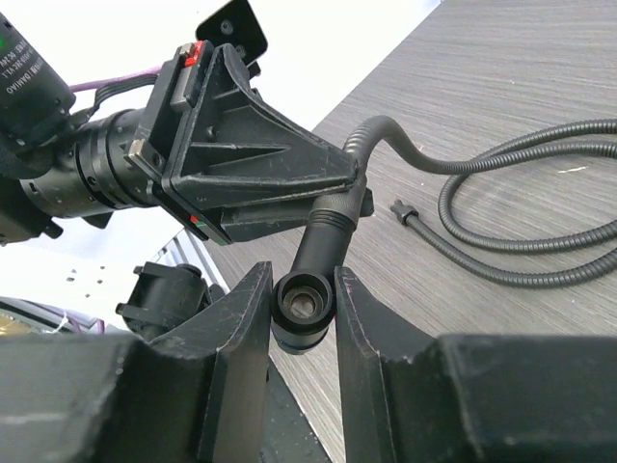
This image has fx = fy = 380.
> How far back from the lens is the hose at (521, 243)? (in cm) Answer in JSON.
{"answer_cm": 35.2}
> Looking at this photo, what's the depth of point (449, 177)? (in cm) Answer in JSON.
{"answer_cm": 44.4}
> whats closer to the camera point (532, 375) or point (478, 298)
Answer in JSON.
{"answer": "point (532, 375)"}
> Camera-wise, the small black nozzle fitting at (307, 299) or point (523, 49), which is closer? Answer in JSON.
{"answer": "small black nozzle fitting at (307, 299)"}
